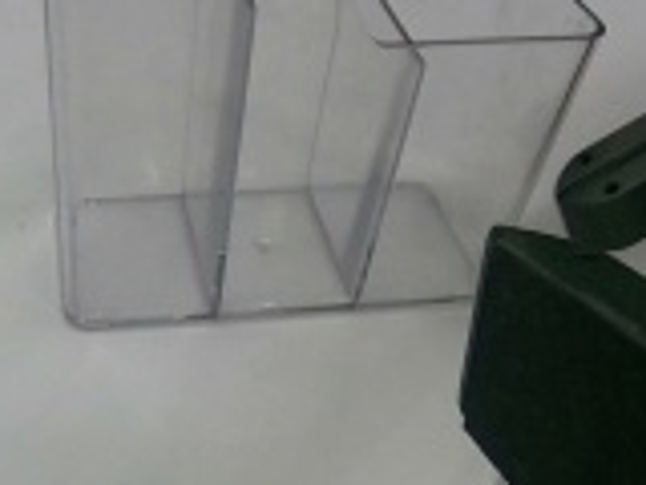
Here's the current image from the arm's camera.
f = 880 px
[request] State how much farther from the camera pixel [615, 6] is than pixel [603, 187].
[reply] From the camera, pixel [615, 6] is more distant than pixel [603, 187] by 204 mm.
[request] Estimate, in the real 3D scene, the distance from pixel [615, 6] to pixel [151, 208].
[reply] As the crow flies, pixel [615, 6] to pixel [151, 208] is 284 mm.
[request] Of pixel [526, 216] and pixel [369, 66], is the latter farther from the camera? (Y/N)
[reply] N
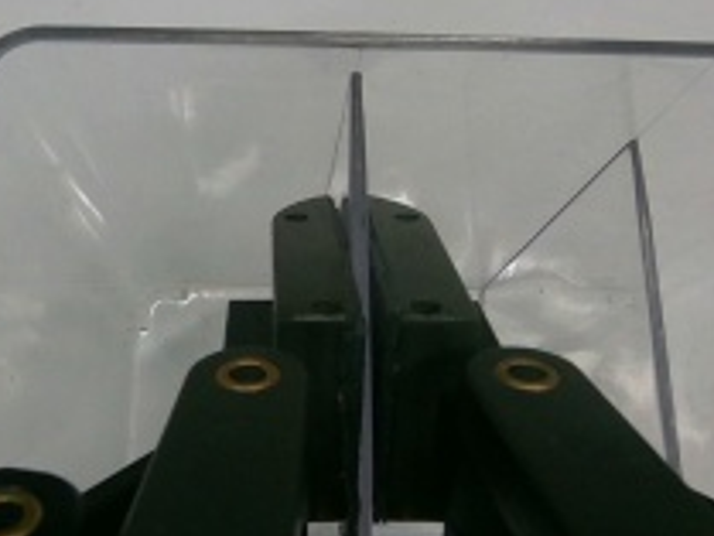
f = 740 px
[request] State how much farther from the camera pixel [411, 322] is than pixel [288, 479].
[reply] From the camera, pixel [411, 322] is more distant than pixel [288, 479] by 21 mm.
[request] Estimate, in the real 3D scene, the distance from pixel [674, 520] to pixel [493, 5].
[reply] As the crow flies, pixel [674, 520] to pixel [493, 5] is 214 mm.
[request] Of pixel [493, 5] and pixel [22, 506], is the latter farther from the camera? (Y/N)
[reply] N
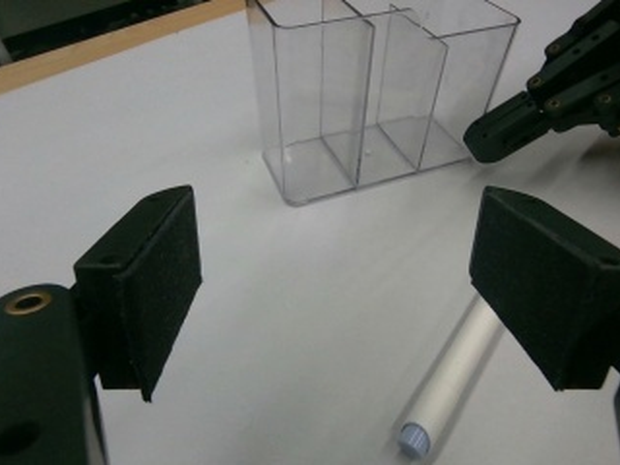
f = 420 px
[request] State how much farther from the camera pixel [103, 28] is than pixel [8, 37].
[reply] From the camera, pixel [103, 28] is more distant than pixel [8, 37] by 446 mm.
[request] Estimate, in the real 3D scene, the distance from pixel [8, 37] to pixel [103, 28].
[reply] As the crow flies, pixel [8, 37] to pixel [103, 28] is 519 mm.
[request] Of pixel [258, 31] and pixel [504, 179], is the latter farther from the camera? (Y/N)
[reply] Y
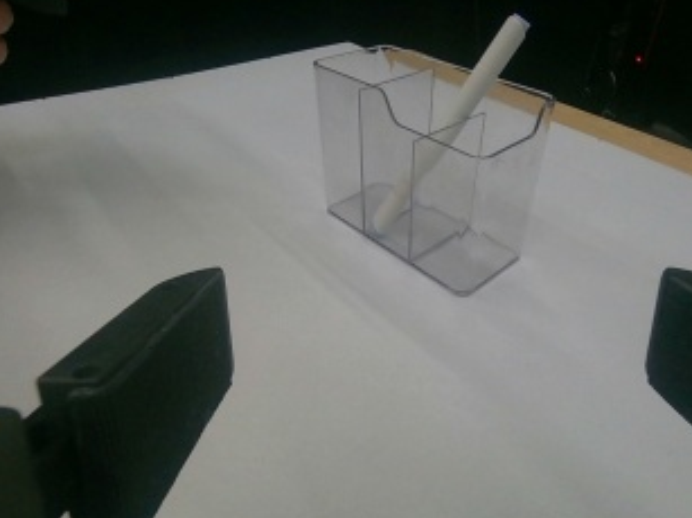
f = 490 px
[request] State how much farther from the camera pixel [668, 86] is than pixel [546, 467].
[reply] From the camera, pixel [668, 86] is more distant than pixel [546, 467] by 1451 mm.
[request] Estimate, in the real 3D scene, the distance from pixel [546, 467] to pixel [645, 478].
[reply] As the crow flies, pixel [546, 467] to pixel [645, 478] is 39 mm.
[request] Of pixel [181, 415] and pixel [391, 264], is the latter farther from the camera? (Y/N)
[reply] Y
